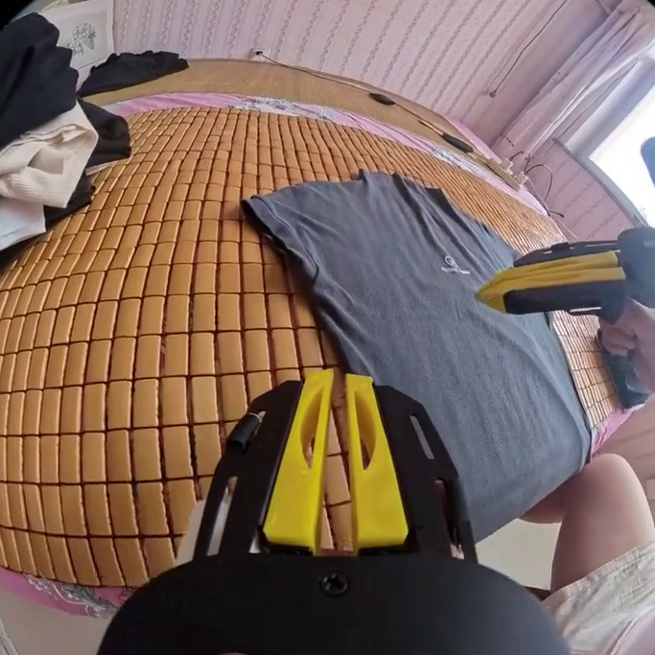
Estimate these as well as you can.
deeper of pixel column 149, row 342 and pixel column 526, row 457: Pixel column 526, row 457.
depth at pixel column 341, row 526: 8 inches.
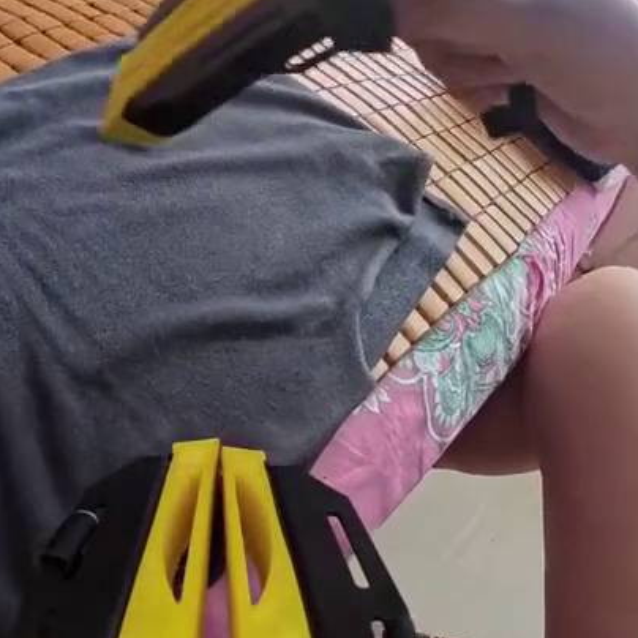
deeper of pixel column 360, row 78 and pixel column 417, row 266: Pixel column 360, row 78.
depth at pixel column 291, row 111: 15 inches.
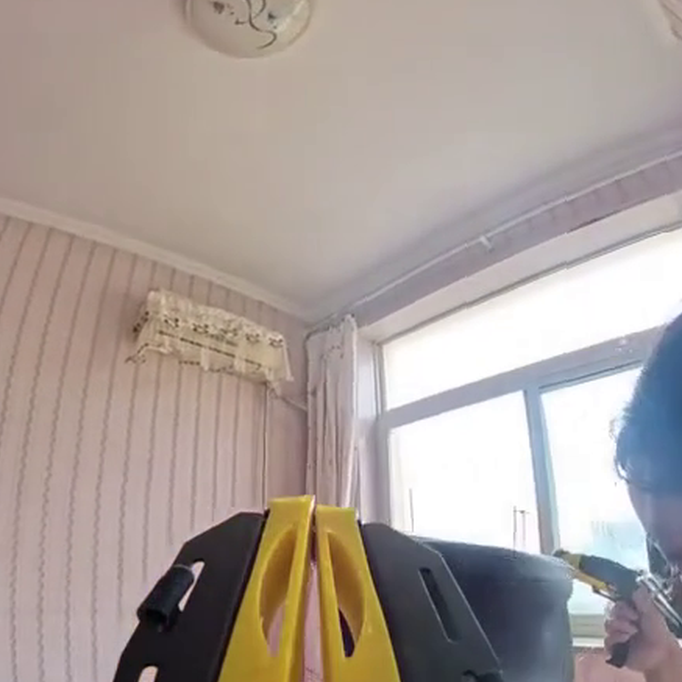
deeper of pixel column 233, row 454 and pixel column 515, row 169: Pixel column 233, row 454.
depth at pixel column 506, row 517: 92 inches.
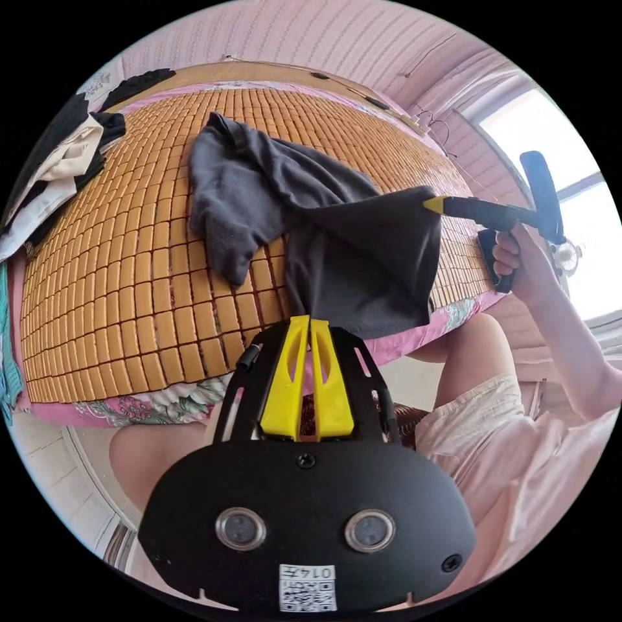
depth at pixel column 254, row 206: 10 inches.
